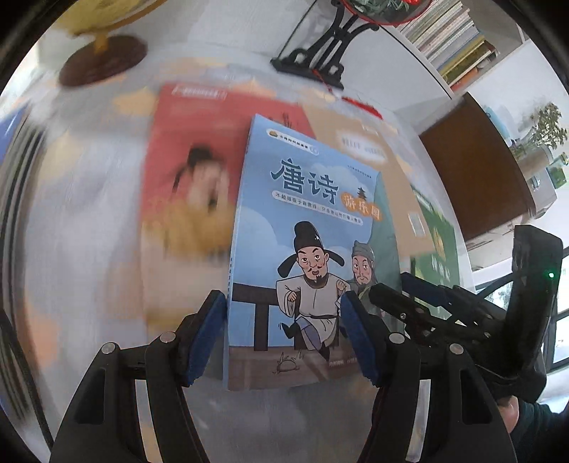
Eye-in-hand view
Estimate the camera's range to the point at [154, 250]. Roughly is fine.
about 5 in
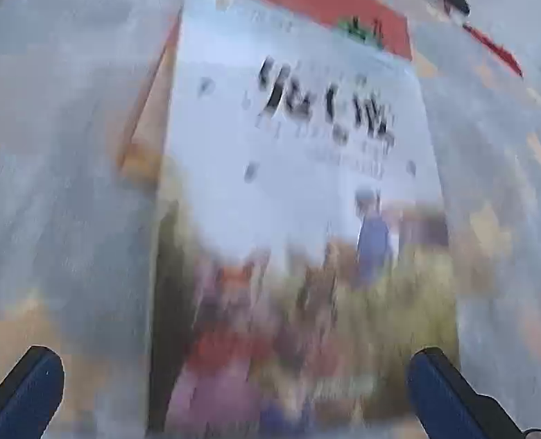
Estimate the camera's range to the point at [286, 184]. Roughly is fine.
about 8 in
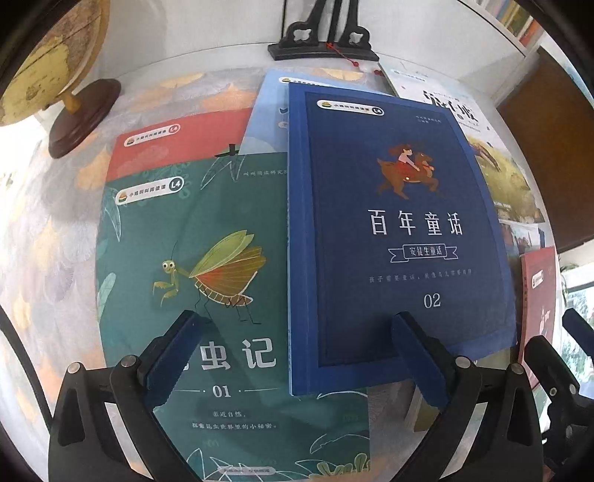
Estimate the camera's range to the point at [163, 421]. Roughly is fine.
about 4 in
